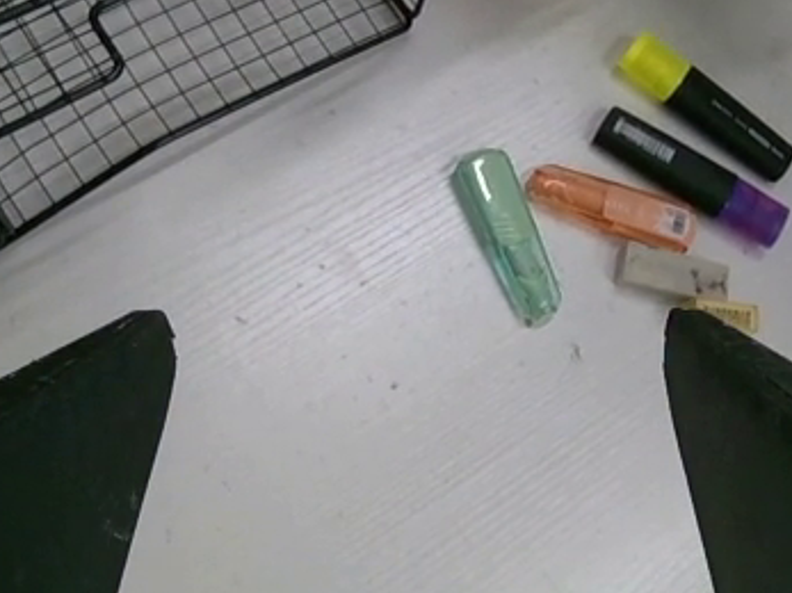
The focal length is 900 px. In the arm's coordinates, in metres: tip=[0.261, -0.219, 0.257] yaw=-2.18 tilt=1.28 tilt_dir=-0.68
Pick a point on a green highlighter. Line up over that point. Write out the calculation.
Green highlighter: at (489, 185)
Spot straight below the gripper: (314, 485)
Gap right in the picture ≈ 0.075 m
Gap up in the picture ≈ 0.136 m
Picture right, in the arm's axes = (cos(yaw), sin(yaw)) = (cos(-2.18), sin(-2.18)) = (-0.572, -0.820)
Picture up, in the arm's axes = (-sin(yaw), cos(yaw)) = (0.820, -0.572)
Move = gap right · picture right + gap up · picture up = 0.075 · (-0.572, -0.820) + 0.136 · (0.820, -0.572) = (0.069, -0.139) m
New position = tip + move = (0.261, -0.219) + (0.069, -0.139) = (0.330, -0.358) m
Length of the move = √(0.069² + (-0.139)²) = 0.155 m
Lined up already (within 0.02 m)? 0.155 ≥ 0.02, so no
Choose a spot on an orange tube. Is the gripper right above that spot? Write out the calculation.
Orange tube: at (615, 208)
Spot straight below the gripper: (314, 485)
Gap right in the picture ≈ 0.137 m
Gap up in the picture ≈ 0.130 m
Picture right, in the arm's axes = (cos(yaw), sin(yaw)) = (cos(-2.18), sin(-2.18)) = (-0.572, -0.820)
Picture up, in the arm's axes = (-sin(yaw), cos(yaw)) = (0.820, -0.572)
Move = gap right · picture right + gap up · picture up = 0.137 · (-0.572, -0.820) + 0.130 · (0.820, -0.572) = (0.028, -0.187) m
New position = tip + move = (0.261, -0.219) + (0.028, -0.187) = (0.289, -0.406) m
Length of the move = √(0.028² + (-0.187)²) = 0.189 m
Lined up (within 0.02 m)? 0.189 ≥ 0.02, so no
